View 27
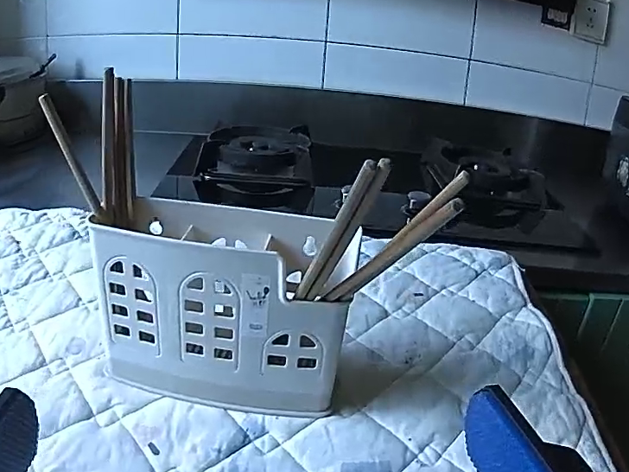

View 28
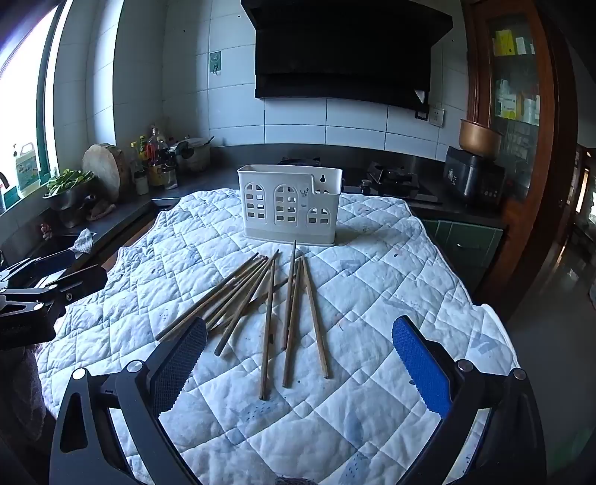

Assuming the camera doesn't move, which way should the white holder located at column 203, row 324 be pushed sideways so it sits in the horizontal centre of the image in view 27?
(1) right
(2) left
1

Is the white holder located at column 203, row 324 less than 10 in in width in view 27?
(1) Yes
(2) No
1

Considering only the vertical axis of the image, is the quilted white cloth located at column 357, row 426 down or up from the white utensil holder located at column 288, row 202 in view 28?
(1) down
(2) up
1

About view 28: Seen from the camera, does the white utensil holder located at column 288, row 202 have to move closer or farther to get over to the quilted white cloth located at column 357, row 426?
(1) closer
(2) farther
1

